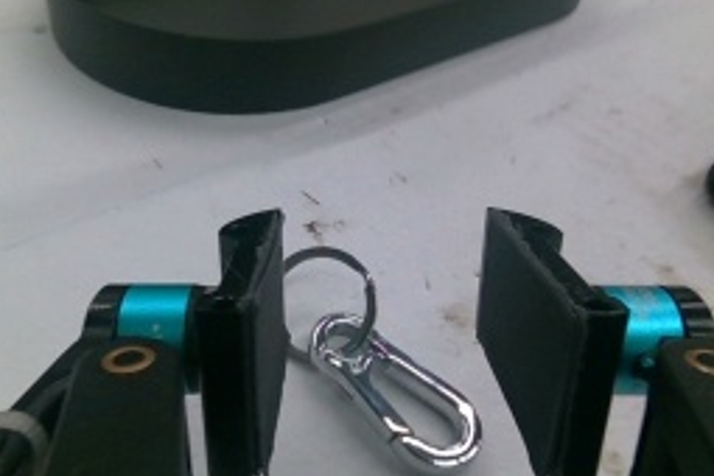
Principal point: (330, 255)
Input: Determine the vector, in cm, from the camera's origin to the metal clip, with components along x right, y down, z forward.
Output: 0.4, 2.6, 15.0
